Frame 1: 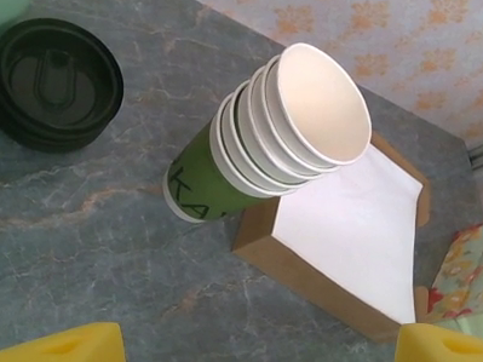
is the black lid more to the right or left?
Left.

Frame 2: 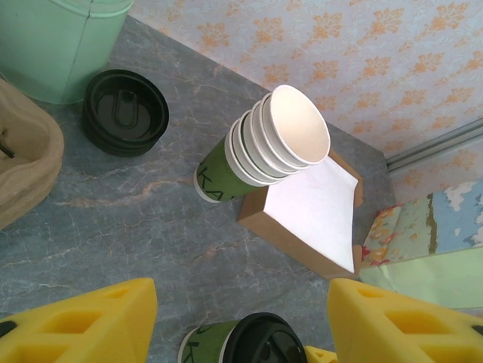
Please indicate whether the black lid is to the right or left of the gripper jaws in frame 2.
Left.

